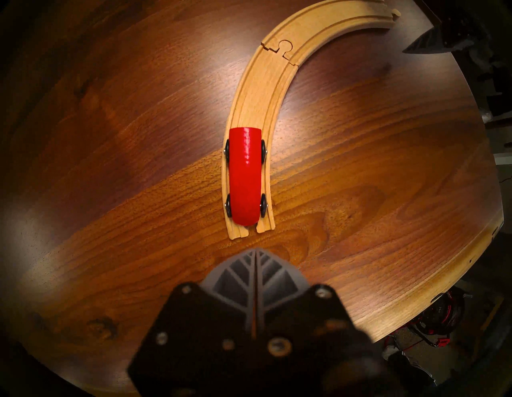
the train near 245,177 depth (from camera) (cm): 13.9
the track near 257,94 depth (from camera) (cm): 15.7
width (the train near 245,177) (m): 0.024
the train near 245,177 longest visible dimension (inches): 2.9
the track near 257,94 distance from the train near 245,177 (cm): 7.5
